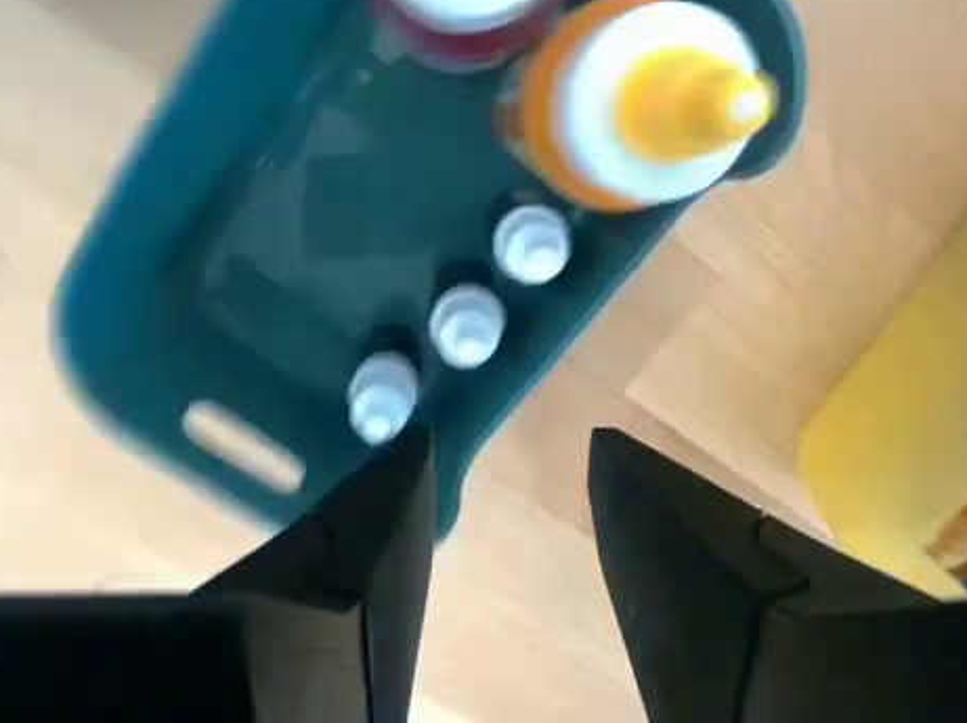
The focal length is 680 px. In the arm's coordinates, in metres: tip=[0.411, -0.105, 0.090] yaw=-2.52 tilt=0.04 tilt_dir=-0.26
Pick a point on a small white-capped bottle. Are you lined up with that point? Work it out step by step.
Small white-capped bottle: at (533, 244)
Going straight down, the gripper lands at: (505, 337)
Error right in the picture ≈ 0.005 m
Error up in the picture ≈ 0.023 m
Picture right, in the arm's axes = (cos(yaw), sin(yaw)) = (cos(-2.52), sin(-2.52)) = (-0.813, -0.582)
Picture up, in the arm's axes = (-sin(yaw), cos(yaw)) = (0.582, -0.813)
Move = error right × picture right + error up × picture up = 0.005 × (-0.813, -0.582) + 0.023 × (0.582, -0.813) = (0.009, -0.022) m
Target = tip + move = (0.411, -0.105) + (0.009, -0.022) = (0.420, -0.127) m
Distance to move = √(0.009² + (-0.022)²) = 0.024 m
Lined up (within 0.02 m)? 0.024 ≥ 0.02, so no
